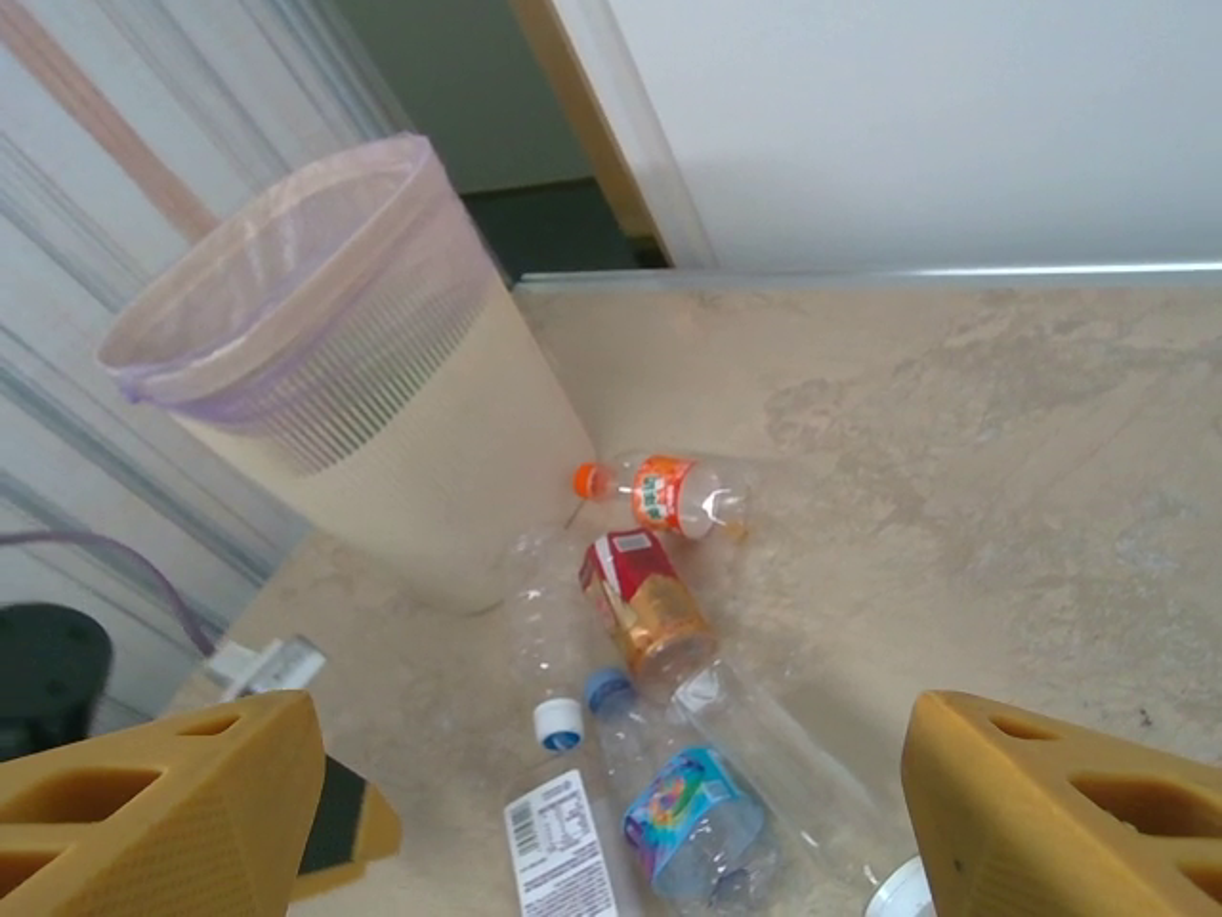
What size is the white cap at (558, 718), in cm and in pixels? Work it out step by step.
Real size ≈ 3.1 cm
Opposite edges: (558, 698), (558, 749)
Size in the image = 749 - 698 = 51 px
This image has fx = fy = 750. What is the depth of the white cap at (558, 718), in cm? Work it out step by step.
Depth = focal length × real size / size in the image = 750 × 3.1 / 51 = 45.6 cm
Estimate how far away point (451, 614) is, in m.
0.635
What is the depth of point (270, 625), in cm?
73.9
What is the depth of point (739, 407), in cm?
64.7
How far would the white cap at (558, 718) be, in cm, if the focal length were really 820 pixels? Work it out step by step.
Depth = focal length × real size / size in the image = 820 × 3.1 / 51 = 49.8 cm
